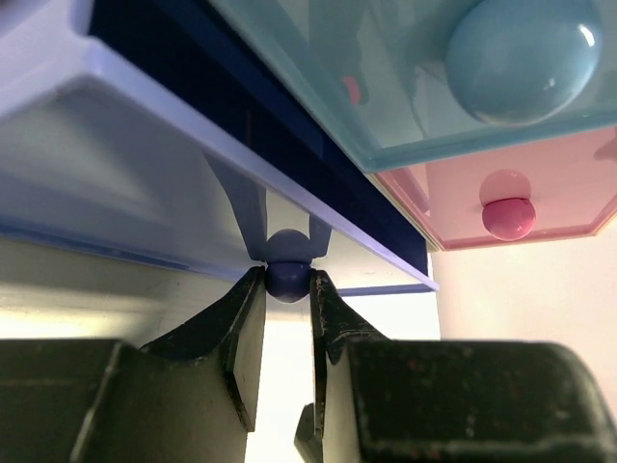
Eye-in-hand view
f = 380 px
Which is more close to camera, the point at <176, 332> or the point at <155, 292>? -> the point at <176, 332>
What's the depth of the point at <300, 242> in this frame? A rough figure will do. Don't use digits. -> twelve centimetres
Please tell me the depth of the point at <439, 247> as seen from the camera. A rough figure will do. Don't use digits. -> twenty-three centimetres
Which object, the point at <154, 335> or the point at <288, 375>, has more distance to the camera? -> the point at <288, 375>
